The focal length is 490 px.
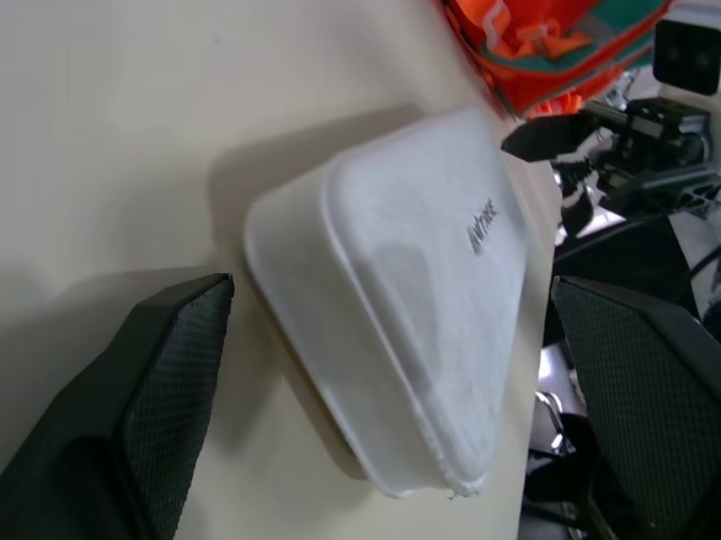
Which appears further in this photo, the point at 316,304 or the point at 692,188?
the point at 692,188

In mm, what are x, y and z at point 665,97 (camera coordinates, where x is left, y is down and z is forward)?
(-175, -100, 275)

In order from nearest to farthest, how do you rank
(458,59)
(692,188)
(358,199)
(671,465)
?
(671,465), (358,199), (692,188), (458,59)

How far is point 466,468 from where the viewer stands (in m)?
0.105

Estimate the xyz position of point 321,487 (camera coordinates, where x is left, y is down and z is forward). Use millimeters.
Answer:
(9, 51, 113)

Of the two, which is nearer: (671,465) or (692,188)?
(671,465)

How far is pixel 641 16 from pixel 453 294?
386mm

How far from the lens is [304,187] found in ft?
0.315

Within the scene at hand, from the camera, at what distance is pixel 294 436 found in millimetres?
110

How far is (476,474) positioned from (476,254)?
67 millimetres

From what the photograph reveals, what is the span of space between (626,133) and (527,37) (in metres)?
0.167

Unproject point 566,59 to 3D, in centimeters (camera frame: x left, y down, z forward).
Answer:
(-17.2, -17.6, 39.9)

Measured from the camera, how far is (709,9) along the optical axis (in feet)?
0.777

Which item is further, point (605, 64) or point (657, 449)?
point (605, 64)

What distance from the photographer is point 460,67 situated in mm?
345

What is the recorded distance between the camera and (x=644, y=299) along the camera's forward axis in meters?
0.079

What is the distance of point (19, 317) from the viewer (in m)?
0.075

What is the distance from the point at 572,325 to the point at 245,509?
0.074m

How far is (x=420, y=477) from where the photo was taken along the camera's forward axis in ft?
0.356

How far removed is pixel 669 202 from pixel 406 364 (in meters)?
0.211

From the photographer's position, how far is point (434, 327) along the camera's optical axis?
0.352ft

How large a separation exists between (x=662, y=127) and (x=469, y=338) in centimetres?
21.4

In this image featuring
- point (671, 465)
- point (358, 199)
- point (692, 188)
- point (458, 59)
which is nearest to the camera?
point (671, 465)
